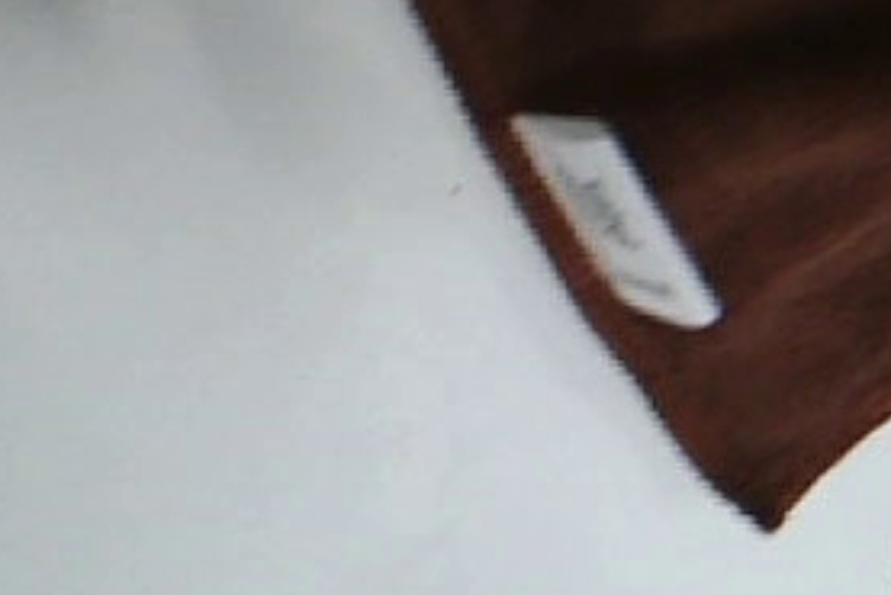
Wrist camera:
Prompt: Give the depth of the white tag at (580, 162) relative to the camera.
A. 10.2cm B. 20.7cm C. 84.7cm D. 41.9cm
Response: B.

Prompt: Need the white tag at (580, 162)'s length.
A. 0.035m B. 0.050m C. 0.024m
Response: A.

